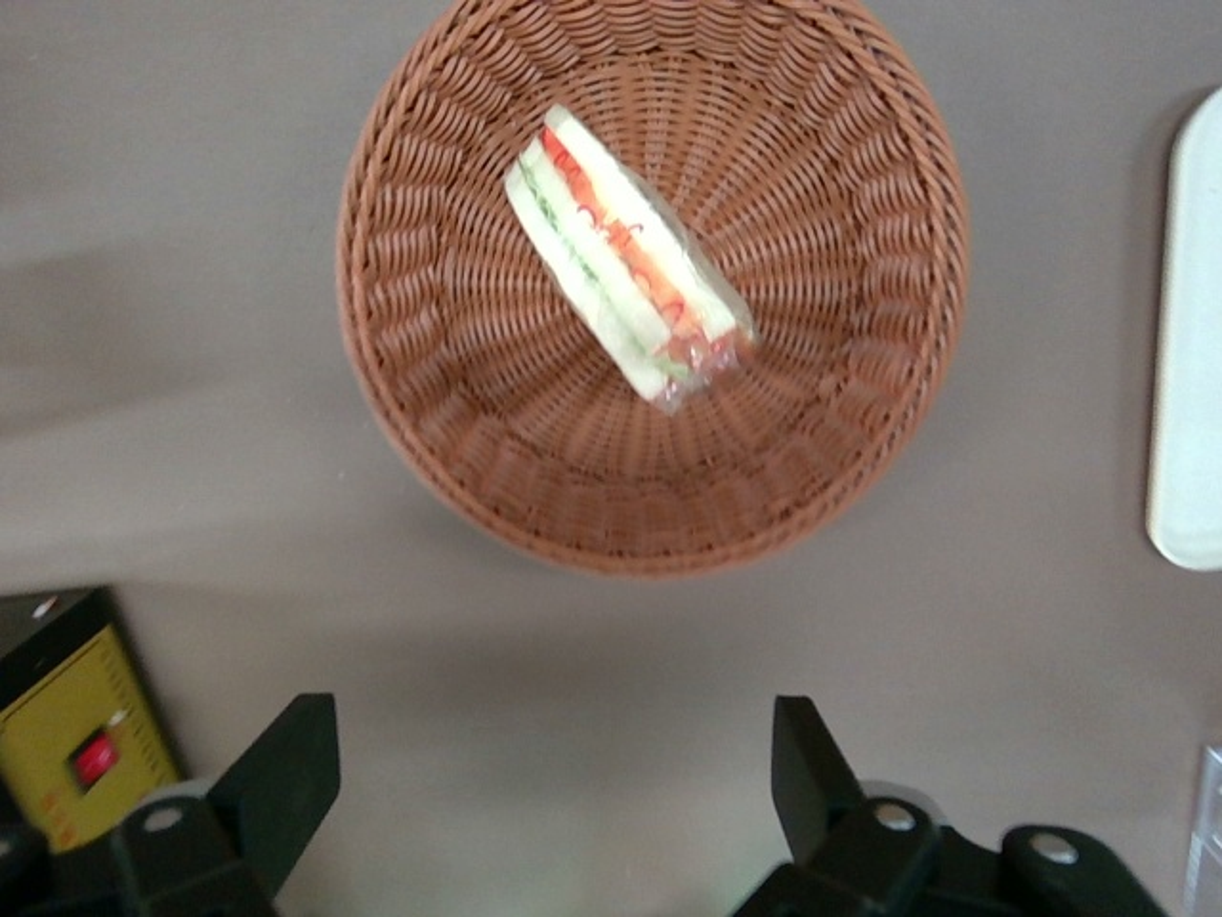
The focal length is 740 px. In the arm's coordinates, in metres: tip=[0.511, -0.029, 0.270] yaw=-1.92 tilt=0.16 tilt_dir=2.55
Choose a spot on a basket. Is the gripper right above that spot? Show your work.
Basket: at (778, 119)
Spot straight below the gripper: (609, 415)
Error right in the picture ≈ 0.082 m
Error up in the picture ≈ 0.148 m
Picture right, in the arm's axes = (cos(yaw), sin(yaw)) = (cos(-1.92), sin(-1.92)) = (-0.342, -0.940)
Picture up, in the arm's axes = (-sin(yaw), cos(yaw)) = (0.940, -0.342)
Move = error right · picture right + error up · picture up = 0.082 · (-0.342, -0.940) + 0.148 · (0.940, -0.342) = (0.111, -0.128) m
New position = tip + move = (0.511, -0.029) + (0.111, -0.128) = (0.622, -0.157) m
Distance to move = √(0.111² + (-0.128)²) = 0.169 m
Lined up (within 0.02 m)? 0.169 ≥ 0.02, so no
